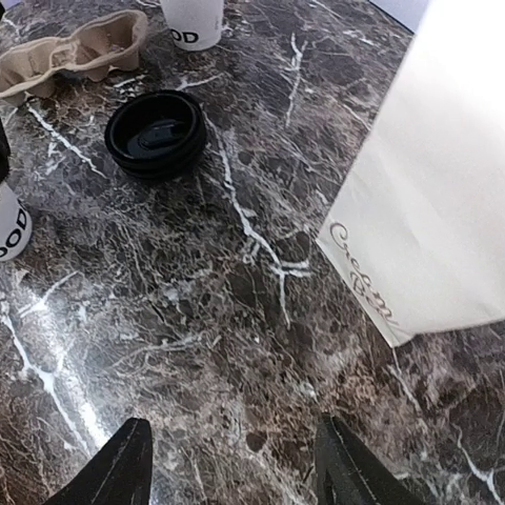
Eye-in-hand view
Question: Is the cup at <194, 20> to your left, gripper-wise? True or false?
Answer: True.

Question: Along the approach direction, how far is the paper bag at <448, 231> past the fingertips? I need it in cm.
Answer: 7.0cm.

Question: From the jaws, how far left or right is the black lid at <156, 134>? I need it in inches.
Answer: 2.8in left.

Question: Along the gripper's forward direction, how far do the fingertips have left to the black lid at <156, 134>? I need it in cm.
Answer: 26.8cm.

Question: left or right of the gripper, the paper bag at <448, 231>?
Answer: Right.

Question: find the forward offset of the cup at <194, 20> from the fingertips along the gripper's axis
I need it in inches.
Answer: 14.3in.

